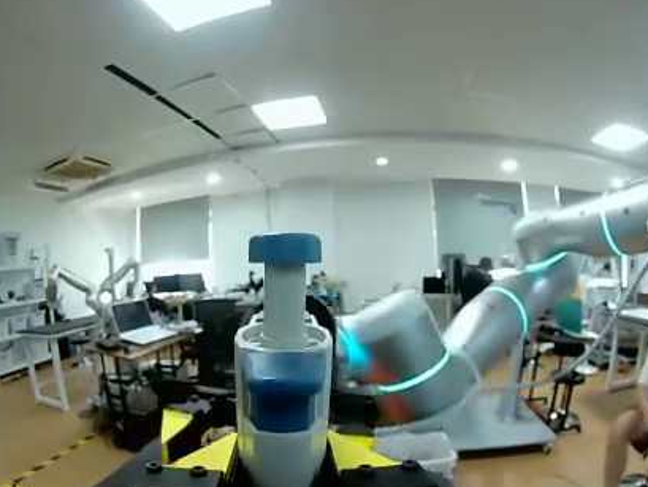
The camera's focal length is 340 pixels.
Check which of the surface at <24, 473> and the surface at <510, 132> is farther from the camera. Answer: The surface at <510, 132>
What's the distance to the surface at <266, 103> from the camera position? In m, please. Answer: 2.77 m
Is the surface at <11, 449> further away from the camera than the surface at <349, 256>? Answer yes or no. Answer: No
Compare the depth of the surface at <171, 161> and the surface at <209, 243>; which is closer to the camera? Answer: The surface at <171, 161>
